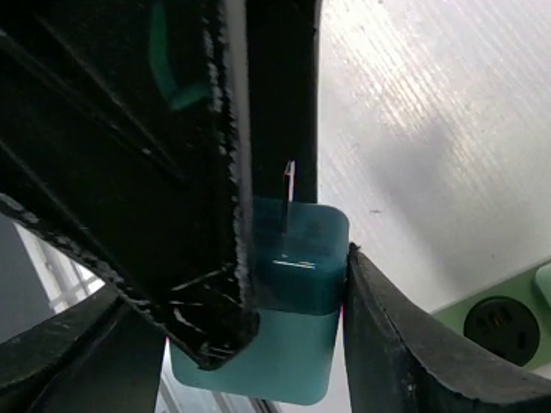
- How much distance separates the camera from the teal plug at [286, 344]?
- Approximately 0.131m
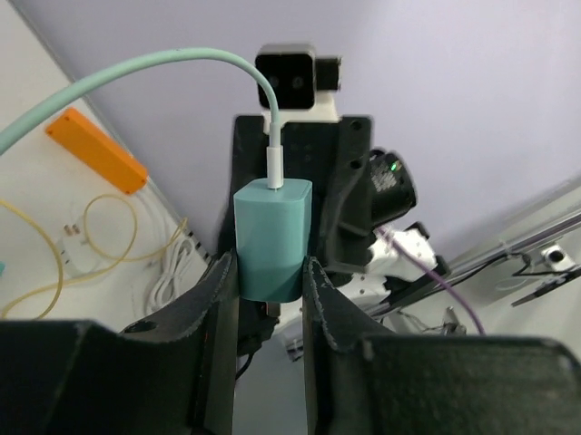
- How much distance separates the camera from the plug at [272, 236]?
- Approximately 0.132m
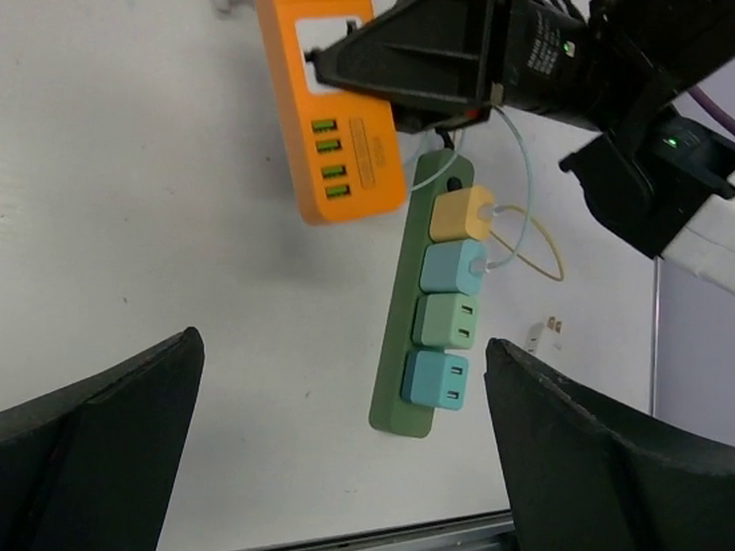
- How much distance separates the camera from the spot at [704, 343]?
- Approximately 0.744m
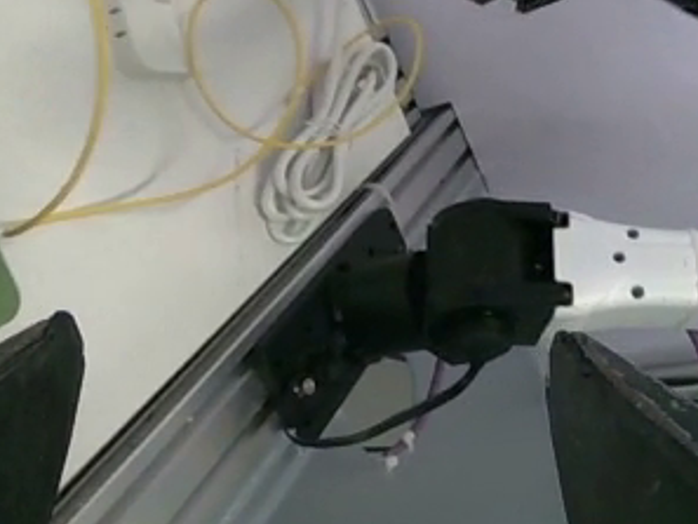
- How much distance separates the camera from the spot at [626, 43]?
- Approximately 0.729m
